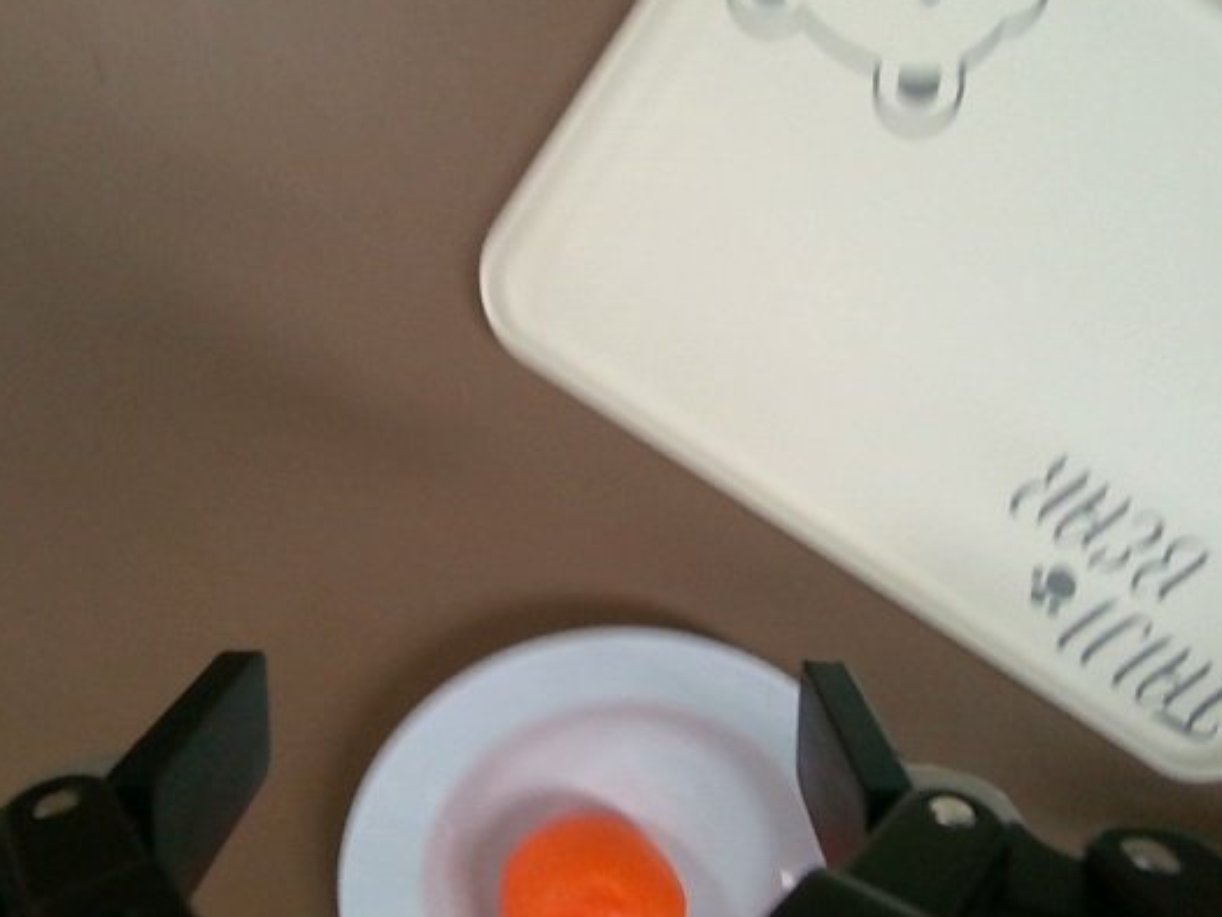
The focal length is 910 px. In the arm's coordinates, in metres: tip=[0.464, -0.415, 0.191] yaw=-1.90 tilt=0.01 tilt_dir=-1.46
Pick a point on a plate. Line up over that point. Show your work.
Plate: pixel (664, 729)
Spot straight below the gripper: (560, 484)
Offset right in the picture ≈ 0.040 m
Offset up in the picture ≈ -0.097 m
Picture right, in the arm's axes = (cos(yaw), sin(yaw)) = (cos(-1.90), sin(-1.90)) = (-0.323, -0.946)
Picture up, in the arm's axes = (-sin(yaw), cos(yaw)) = (0.946, -0.323)
Move = offset right × picture right + offset up × picture up = 0.040 × (-0.323, -0.946) + (-0.097) × (0.946, -0.323) = (-0.105, -0.007) m
New position = tip + move = (0.464, -0.415) + (-0.105, -0.007) = (0.359, -0.422) m
Distance to move = √((-0.105)² + (-0.007)²) = 0.105 m
Lined up before moving (within 0.02 m)? 0.105 ≥ 0.02, so no
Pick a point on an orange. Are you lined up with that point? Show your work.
Orange: pixel (587, 864)
Spot straight below the gripper: (560, 484)
Offset right in the picture ≈ 0.008 m
Offset up in the picture ≈ -0.148 m
Picture right, in the arm's axes = (cos(yaw), sin(yaw)) = (cos(-1.90), sin(-1.90)) = (-0.323, -0.946)
Picture up, in the arm's axes = (-sin(yaw), cos(yaw)) = (0.946, -0.323)
Move = offset right × picture right + offset up × picture up = 0.008 × (-0.323, -0.946) + (-0.148) × (0.946, -0.323) = (-0.143, 0.040) m
New position = tip + move = (0.464, -0.415) + (-0.143, 0.040) = (0.321, -0.375) m
Distance to move = √((-0.143)² + 0.040²) = 0.148 m
Lined up (within 0.02 m)? 0.148 ≥ 0.02, so no
